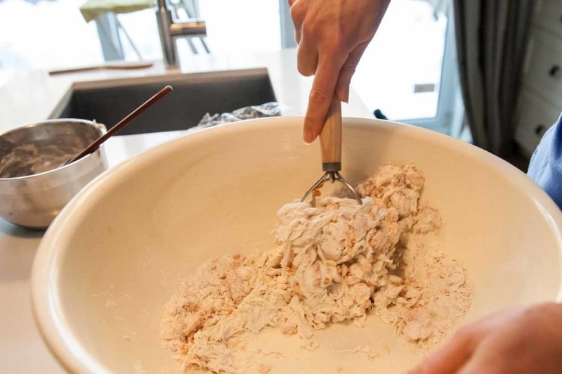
Please report the distance between the lens and the dough whisk near (331, 154). Measure in cm. No need to be exact.
89 cm, roughly.
Please report the distance between the lens and the spoon in metal bowl near (120, 125). Measure in cm. No need to be exact.
98 cm, roughly.
Please report the distance between the lens and the point at (111, 209). Measure in cm. No need to be exact.
85 cm, roughly.
Please report the distance between the lens and the point at (121, 304). Measure in cm. No need to be exact.
82 cm, roughly.
Please report the distance between the lens and the point at (359, 166). Measure in cm. No need to be exact.
97 cm, roughly.
Please report the distance between the lens and the point at (309, 1). Measure in cm. No need to be exact.
81 cm, roughly.
What is the direct line distance between the spoon in metal bowl near (120, 125) and the dough whisk near (331, 154), in cm? No need to be exact.
It comes to 31 cm.
distance the point at (111, 209) and the point at (359, 166)
Measure in cm. No need to be exact.
Looks like 34 cm.
